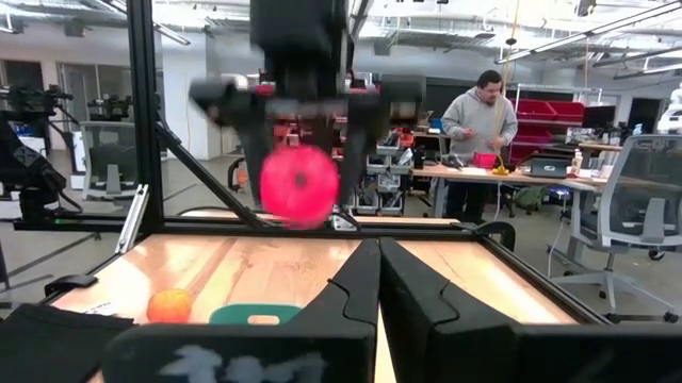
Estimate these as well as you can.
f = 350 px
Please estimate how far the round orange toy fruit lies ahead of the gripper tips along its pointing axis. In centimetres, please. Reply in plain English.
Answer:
24.5 centimetres or so.
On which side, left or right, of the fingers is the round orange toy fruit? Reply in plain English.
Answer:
Hmm, left.
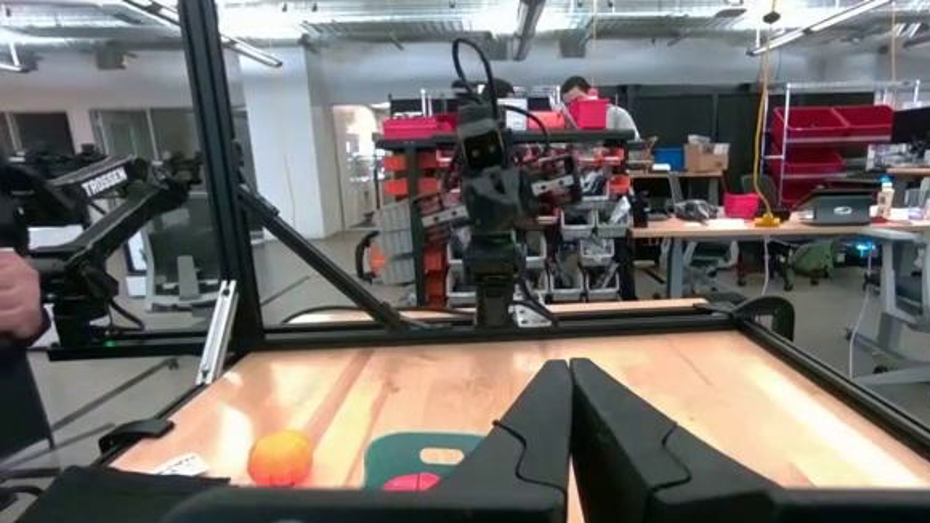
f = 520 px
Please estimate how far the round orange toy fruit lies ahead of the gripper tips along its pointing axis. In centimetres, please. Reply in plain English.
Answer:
24.8 centimetres or so.
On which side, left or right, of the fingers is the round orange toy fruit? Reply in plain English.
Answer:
Hmm, left.
